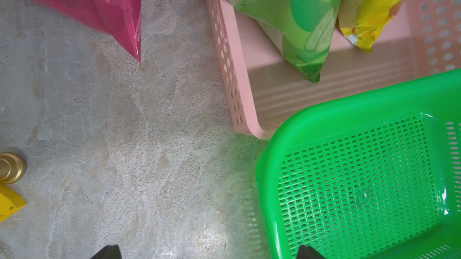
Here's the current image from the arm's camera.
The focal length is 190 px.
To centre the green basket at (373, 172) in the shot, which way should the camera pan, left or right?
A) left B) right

B

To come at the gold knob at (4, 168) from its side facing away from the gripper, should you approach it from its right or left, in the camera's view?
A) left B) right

A

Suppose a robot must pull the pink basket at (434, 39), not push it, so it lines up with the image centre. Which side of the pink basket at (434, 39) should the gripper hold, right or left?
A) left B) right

A

